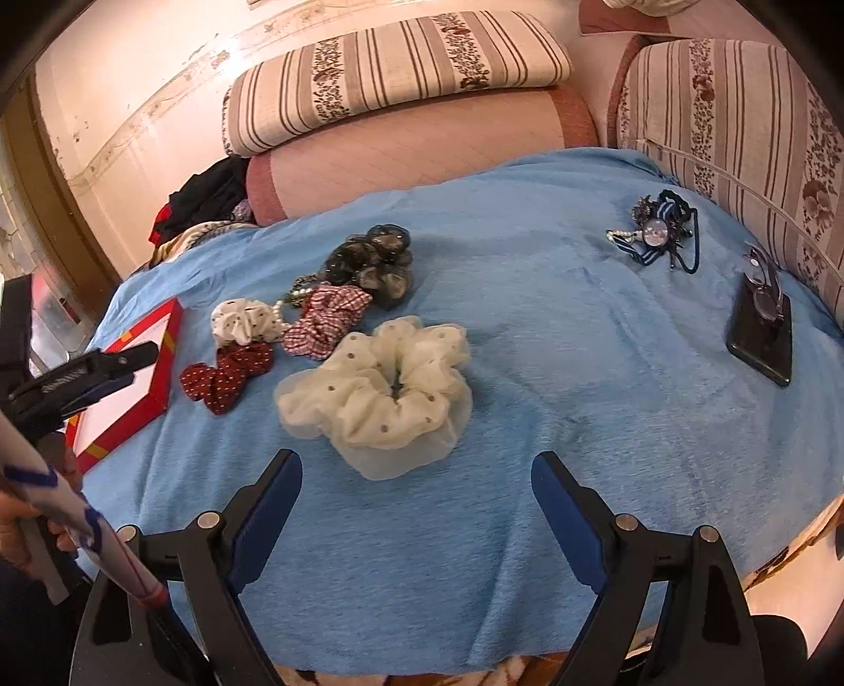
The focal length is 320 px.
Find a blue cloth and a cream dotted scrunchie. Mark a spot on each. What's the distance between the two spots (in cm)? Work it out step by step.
Blue cloth: at (602, 360), depth: about 20.8 cm
Cream dotted scrunchie: at (391, 401), depth: about 18.9 cm
Offset across the image: about 15.2 cm
Depth offset = 20.8 - 18.9 = 1.9 cm
Total distance = sqrt(offset across the image^2 + depth offset^2) = sqrt(15.2^2 + 1.9^2) = 15.3 cm
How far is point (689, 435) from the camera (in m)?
0.144
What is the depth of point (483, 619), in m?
0.125
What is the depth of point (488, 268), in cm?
31.6
